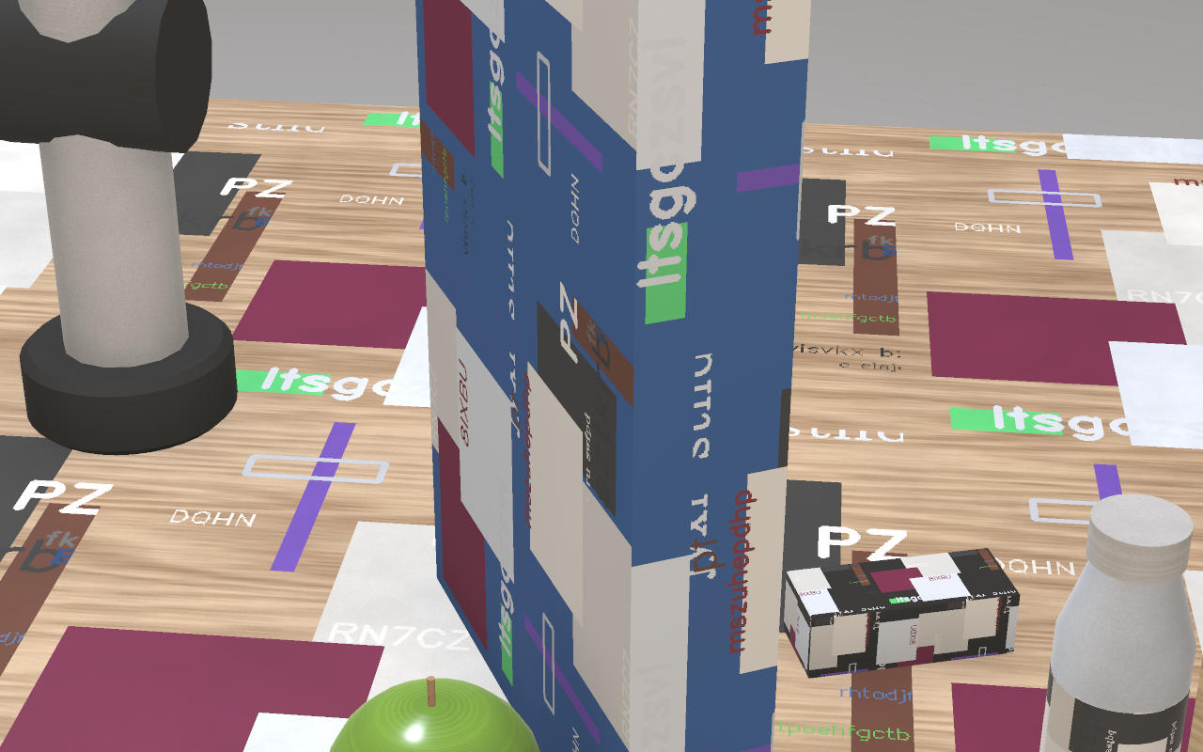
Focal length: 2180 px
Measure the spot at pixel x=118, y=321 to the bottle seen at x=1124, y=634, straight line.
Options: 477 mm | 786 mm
477 mm
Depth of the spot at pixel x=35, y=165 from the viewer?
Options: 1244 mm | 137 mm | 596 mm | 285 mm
1244 mm
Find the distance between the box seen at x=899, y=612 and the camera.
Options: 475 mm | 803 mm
803 mm
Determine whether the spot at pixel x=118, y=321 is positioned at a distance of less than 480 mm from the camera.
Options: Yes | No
No
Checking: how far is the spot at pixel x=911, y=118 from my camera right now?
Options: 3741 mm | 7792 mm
3741 mm
